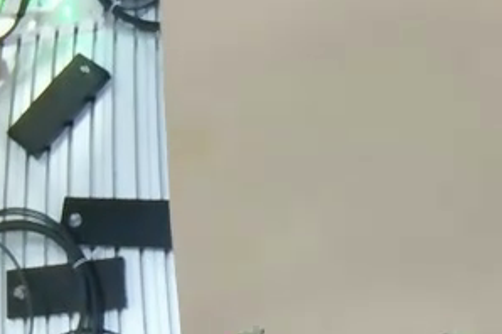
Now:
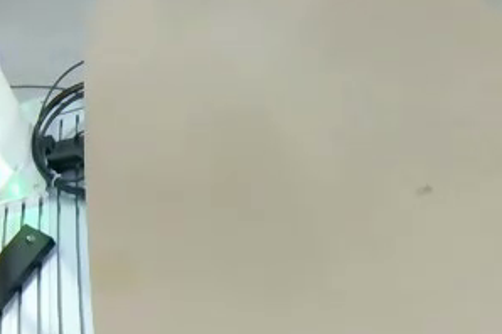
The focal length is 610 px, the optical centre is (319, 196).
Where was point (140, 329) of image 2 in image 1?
[219, 207]
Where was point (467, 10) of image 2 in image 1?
out of view
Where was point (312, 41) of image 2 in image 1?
out of view
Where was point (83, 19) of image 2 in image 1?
out of view
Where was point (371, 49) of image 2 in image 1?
out of view
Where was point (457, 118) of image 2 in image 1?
out of view
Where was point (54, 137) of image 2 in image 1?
out of view
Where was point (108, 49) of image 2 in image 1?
out of view
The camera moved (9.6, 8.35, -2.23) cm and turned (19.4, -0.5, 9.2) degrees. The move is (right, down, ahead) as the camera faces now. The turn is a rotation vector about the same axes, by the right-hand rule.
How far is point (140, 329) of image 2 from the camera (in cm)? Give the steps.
Same point in image 1: (219, 207)
Lens distortion: too large to triangulate
Depth by eye ≈ 53.9 cm
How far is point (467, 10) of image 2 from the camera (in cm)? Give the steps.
Same point in image 1: out of view, so can't triangulate
Depth by eye ≈ 83.7 cm
